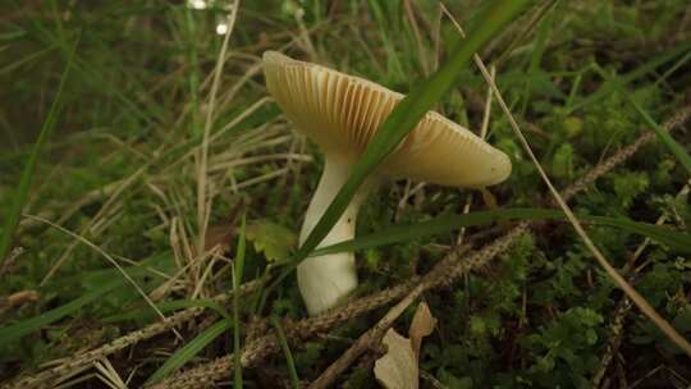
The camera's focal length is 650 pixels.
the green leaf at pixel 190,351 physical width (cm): 0.3
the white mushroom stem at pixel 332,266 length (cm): 4.2
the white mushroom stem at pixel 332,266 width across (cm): 1.5
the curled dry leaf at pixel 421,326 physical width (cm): 0.5
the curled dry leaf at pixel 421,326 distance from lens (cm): 15.4
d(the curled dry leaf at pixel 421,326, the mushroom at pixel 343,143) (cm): 5.1
